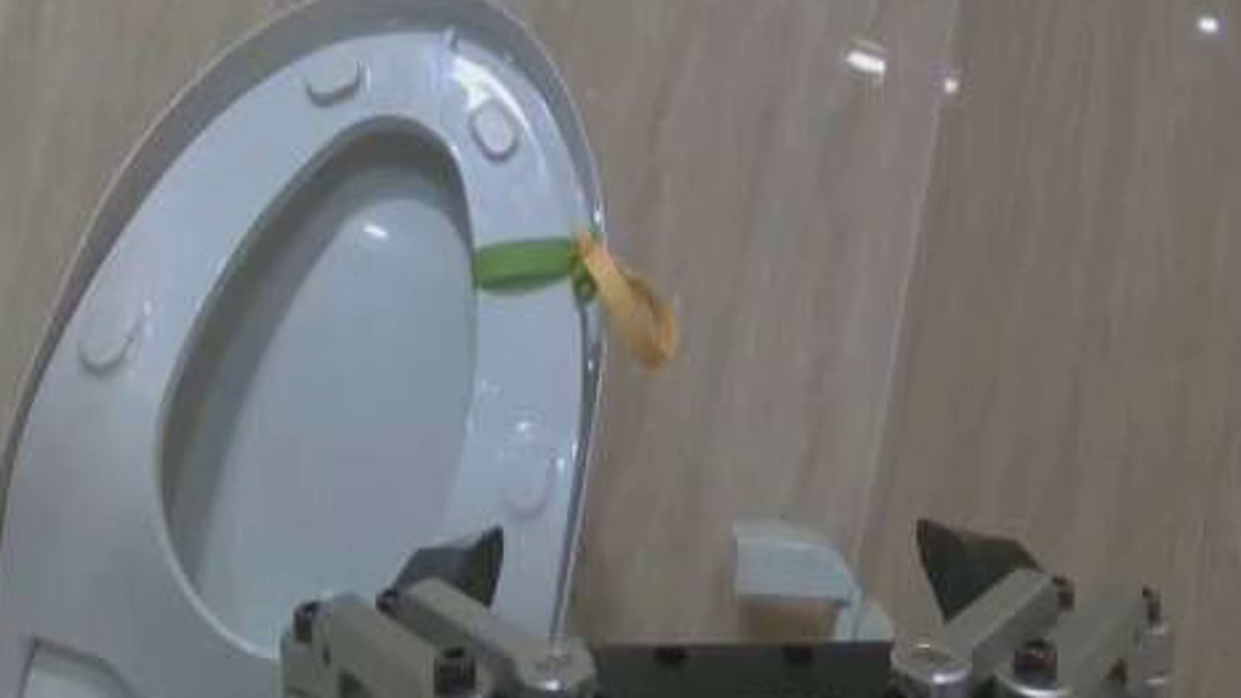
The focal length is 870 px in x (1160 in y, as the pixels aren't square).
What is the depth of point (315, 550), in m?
0.641
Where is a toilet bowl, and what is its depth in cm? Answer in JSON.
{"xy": [280, 395], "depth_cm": 65.4}
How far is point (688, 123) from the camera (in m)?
0.980
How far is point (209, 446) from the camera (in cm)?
62.2
